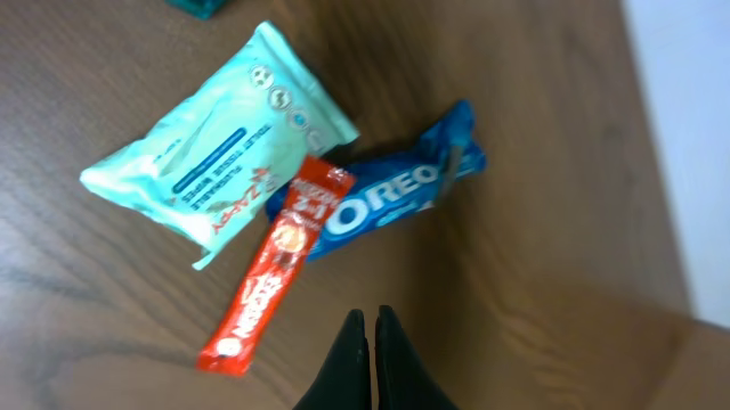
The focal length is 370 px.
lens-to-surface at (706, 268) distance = 593 millimetres
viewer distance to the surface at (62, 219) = 189 millimetres
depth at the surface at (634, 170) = 480 millimetres
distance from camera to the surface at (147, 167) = 181 millimetres
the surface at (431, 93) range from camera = 291 millimetres
